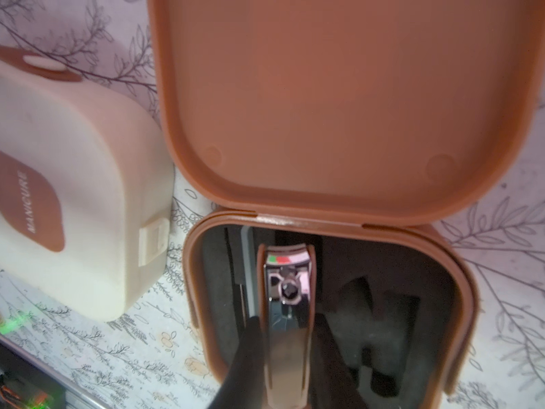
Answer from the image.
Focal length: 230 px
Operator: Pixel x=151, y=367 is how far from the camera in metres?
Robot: Roughly 0.188 meters
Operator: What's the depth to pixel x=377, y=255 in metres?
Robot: Roughly 0.085 meters
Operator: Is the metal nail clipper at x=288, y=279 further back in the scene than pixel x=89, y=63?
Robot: No
